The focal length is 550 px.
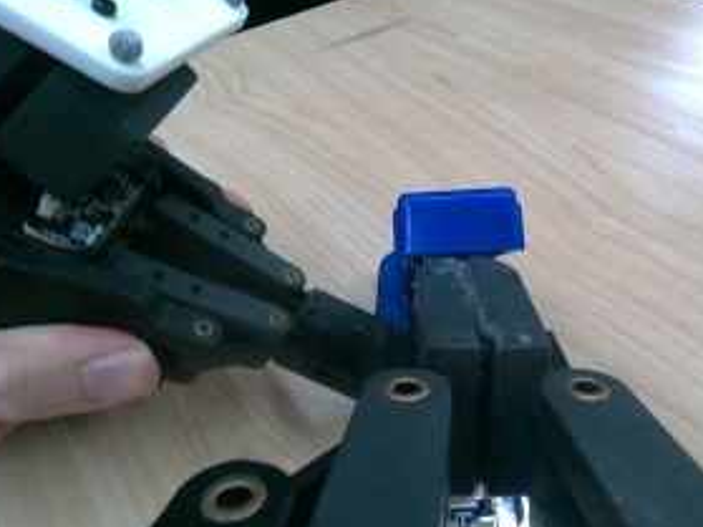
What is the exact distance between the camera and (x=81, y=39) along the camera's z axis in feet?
0.334

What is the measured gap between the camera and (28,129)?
4.71 inches

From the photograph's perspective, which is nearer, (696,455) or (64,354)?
(64,354)

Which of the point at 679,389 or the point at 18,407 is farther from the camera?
the point at 679,389

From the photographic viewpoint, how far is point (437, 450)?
5.9 centimetres

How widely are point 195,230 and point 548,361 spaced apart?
118mm

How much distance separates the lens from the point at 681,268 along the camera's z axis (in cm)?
21.8

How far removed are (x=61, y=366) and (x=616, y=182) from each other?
24.7 centimetres

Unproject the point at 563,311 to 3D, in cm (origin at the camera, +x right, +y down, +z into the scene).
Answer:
(8.6, 1.9, 21.2)

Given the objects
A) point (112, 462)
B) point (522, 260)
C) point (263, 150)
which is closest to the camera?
point (112, 462)

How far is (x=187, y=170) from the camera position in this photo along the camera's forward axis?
0.571 feet

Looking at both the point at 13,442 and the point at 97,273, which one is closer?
the point at 97,273

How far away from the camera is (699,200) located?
9.71 inches

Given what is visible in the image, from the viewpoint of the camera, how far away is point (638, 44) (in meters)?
0.366

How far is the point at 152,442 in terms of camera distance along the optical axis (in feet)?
0.654

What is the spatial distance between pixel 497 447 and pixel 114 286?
0.325 ft

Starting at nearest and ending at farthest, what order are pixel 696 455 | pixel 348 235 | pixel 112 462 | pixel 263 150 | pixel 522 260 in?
pixel 696 455 < pixel 112 462 < pixel 522 260 < pixel 348 235 < pixel 263 150

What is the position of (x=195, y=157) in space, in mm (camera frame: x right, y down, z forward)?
(-88, -60, 327)

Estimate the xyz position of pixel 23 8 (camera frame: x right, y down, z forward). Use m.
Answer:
(-0.053, -0.041, 0.097)

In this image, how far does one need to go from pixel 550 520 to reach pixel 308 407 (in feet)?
0.447

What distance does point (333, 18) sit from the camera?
0.451 m

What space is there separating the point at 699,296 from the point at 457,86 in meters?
0.206

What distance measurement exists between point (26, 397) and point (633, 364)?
0.616ft
